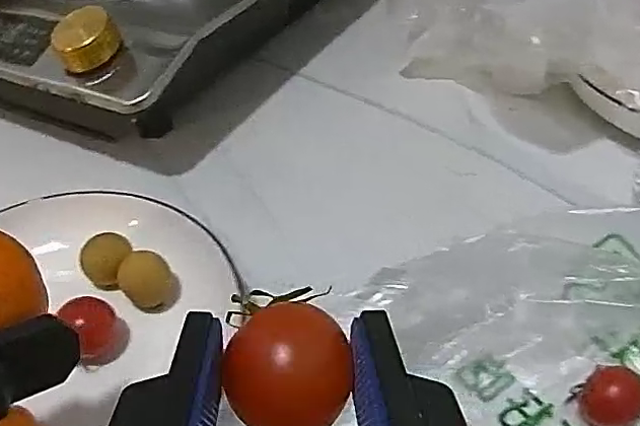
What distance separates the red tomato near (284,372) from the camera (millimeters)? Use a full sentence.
Relative to the camera, the red tomato near (284,372) sits at a depth of 109 millimeters.
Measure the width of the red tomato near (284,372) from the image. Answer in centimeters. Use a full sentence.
From the image, the width of the red tomato near (284,372) is estimated at 2.6 centimeters.
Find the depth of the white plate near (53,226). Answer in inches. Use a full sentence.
In this image, the depth of the white plate near (53,226) is roughly 12.3 inches.
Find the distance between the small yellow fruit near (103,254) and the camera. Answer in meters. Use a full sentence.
In camera coordinates, the small yellow fruit near (103,254) has a depth of 0.283 meters.
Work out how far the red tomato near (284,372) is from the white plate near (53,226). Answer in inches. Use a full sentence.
The distance separating the red tomato near (284,372) and the white plate near (53,226) is roughly 9.3 inches.
